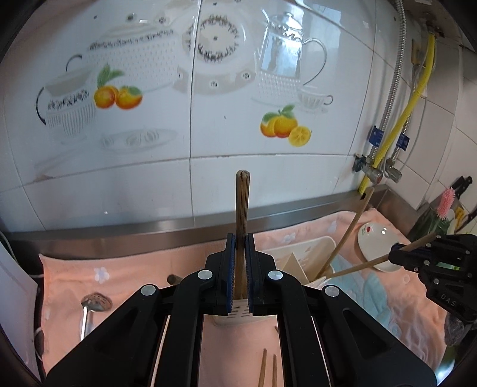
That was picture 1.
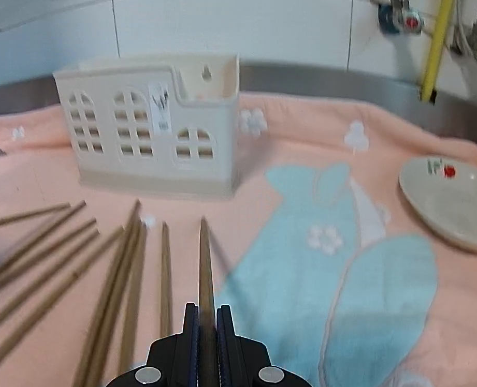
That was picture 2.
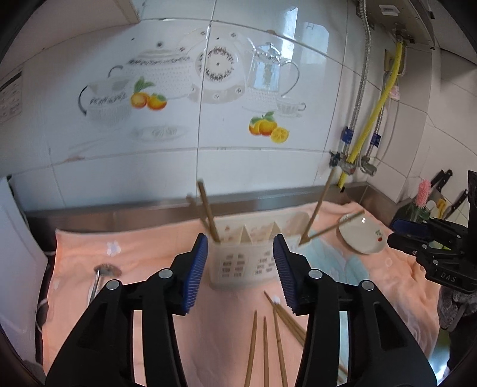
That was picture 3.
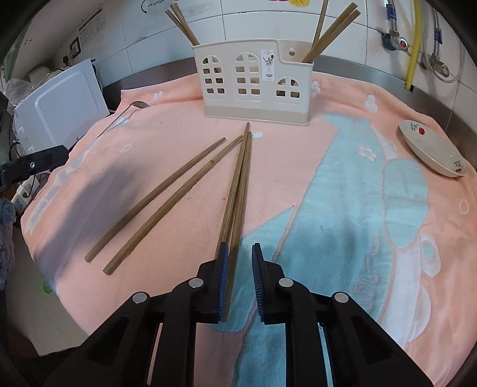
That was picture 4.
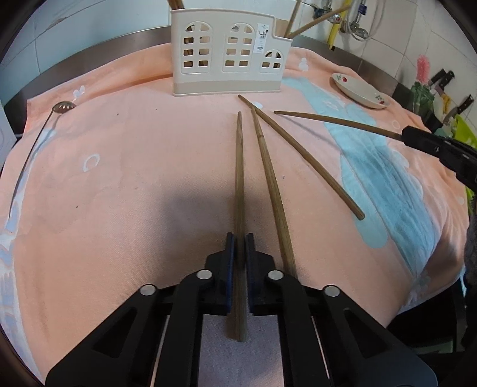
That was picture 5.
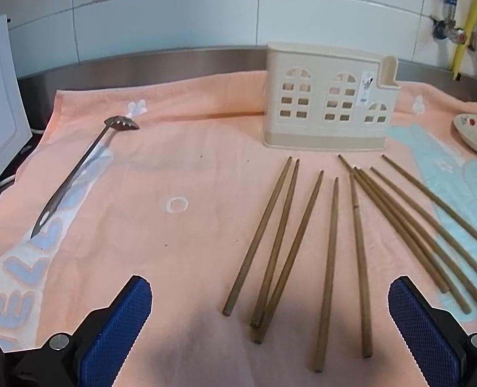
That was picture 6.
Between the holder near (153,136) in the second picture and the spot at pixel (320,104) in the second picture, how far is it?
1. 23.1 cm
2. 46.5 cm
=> 1.
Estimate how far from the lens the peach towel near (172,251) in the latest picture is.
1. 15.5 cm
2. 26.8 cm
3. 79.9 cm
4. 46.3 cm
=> 2.
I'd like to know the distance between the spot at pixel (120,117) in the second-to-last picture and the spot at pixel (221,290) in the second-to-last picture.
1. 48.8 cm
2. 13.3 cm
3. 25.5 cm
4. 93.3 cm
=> 3.
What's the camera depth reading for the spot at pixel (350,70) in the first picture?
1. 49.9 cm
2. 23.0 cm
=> 2.
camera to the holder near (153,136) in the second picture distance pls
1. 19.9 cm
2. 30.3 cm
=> 2.
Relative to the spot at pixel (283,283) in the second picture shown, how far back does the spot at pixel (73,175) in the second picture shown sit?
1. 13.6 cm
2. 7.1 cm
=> 1.
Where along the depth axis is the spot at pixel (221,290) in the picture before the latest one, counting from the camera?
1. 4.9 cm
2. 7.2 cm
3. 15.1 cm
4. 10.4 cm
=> 2.
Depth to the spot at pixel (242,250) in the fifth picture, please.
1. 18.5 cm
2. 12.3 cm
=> 2.
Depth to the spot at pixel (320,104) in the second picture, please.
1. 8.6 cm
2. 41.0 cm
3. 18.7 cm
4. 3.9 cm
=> 2.
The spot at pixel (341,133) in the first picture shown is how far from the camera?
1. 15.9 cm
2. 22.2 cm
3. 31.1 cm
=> 3.
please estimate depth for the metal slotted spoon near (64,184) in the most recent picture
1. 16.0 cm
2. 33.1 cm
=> 2.
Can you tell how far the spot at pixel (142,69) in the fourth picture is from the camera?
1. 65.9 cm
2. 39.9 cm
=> 2.
